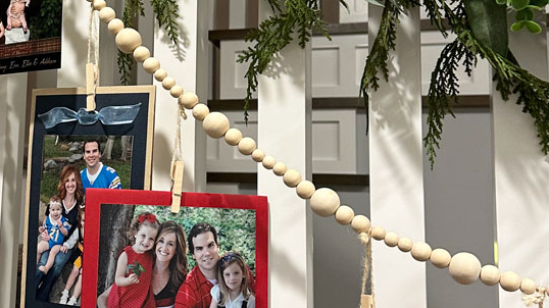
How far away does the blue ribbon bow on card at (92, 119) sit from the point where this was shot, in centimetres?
Around 92 centimetres.

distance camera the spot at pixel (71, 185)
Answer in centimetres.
I'd say 92 centimetres.

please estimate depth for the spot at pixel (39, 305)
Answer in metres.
The spot at pixel (39, 305) sits about 0.93 metres away.

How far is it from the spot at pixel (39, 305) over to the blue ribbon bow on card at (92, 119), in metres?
0.17 metres

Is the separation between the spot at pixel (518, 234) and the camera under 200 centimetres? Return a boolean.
true

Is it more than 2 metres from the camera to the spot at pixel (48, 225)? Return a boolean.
false

